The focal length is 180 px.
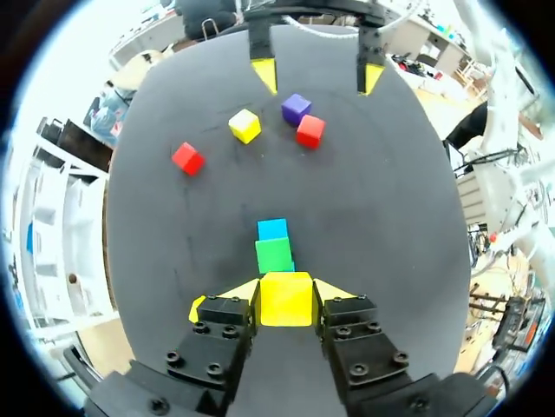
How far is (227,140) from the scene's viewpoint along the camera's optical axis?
24.9 centimetres

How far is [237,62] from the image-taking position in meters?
0.290

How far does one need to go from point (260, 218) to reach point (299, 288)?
13.7 centimetres

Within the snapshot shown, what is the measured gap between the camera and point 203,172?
0.788 feet

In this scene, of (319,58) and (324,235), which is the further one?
(319,58)

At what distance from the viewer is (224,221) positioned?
0.743 feet

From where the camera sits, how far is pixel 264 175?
0.237m

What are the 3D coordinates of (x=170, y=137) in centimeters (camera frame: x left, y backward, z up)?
(20.3, -25.5, 13.1)

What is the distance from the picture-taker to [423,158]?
9.44 inches

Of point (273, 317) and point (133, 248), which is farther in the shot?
point (133, 248)

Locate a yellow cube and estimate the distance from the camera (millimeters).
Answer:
(286, 299), 99 millimeters

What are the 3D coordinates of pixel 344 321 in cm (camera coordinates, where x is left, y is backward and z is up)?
(-2.4, -6.3, -4.5)

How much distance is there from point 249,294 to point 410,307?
252 mm

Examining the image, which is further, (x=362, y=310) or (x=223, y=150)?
(x=223, y=150)

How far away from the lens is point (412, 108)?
26.2cm

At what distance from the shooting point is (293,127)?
251mm

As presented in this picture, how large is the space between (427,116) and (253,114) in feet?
1.165

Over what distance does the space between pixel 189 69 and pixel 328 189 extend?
43.5 cm
